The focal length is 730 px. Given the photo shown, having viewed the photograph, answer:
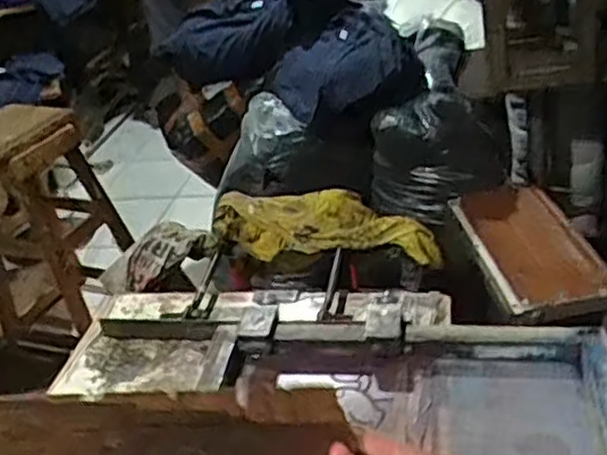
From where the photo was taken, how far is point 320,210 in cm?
131.8

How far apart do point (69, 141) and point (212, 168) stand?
49.4 cm

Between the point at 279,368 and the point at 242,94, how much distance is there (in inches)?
52.56

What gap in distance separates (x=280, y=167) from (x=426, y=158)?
391 mm

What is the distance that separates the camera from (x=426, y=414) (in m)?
0.969

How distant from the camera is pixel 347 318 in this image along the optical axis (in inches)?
44.41

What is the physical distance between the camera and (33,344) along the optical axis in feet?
8.351

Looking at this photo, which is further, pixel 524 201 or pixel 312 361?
pixel 524 201

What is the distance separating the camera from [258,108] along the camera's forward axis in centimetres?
213.2

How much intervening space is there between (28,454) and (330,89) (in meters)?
1.498

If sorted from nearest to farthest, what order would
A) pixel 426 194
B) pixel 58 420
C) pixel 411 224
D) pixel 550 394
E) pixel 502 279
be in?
pixel 58 420 < pixel 550 394 < pixel 411 224 < pixel 502 279 < pixel 426 194

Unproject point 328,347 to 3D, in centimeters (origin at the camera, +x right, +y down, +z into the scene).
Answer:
(3.7, 17.9, 108.3)

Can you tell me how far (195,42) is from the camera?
2541 mm

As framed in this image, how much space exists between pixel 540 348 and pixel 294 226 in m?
0.493

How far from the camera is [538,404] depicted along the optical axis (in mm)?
969

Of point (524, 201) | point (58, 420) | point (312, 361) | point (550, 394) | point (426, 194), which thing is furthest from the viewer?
point (426, 194)

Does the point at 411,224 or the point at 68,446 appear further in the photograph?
the point at 411,224

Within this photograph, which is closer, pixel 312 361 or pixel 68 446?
pixel 68 446

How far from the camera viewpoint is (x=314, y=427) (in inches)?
17.32

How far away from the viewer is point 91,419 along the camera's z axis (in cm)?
35.1

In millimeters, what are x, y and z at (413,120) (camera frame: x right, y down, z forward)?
(272, -264, 1788)

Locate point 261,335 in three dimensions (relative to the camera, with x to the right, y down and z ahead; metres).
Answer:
(-0.062, 0.161, 1.089)

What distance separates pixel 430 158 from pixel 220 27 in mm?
1028
